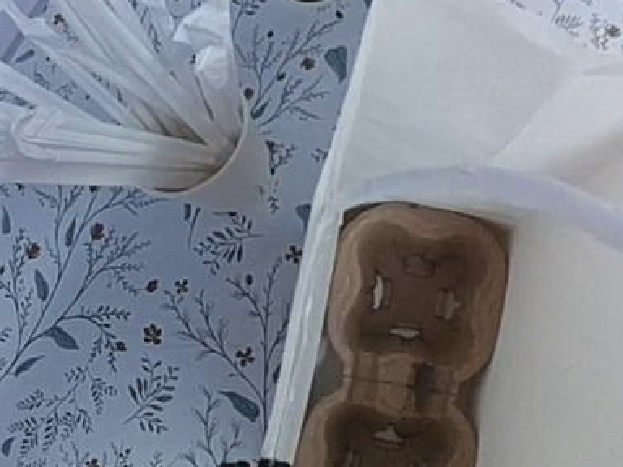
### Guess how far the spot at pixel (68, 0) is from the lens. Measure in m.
0.217 m

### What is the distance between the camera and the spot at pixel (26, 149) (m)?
0.218 m

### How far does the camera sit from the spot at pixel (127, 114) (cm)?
27.6 cm

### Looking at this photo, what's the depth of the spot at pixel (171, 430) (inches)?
15.8 in

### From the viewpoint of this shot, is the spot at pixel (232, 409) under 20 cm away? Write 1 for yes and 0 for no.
0

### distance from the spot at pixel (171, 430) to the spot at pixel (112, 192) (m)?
0.207 m

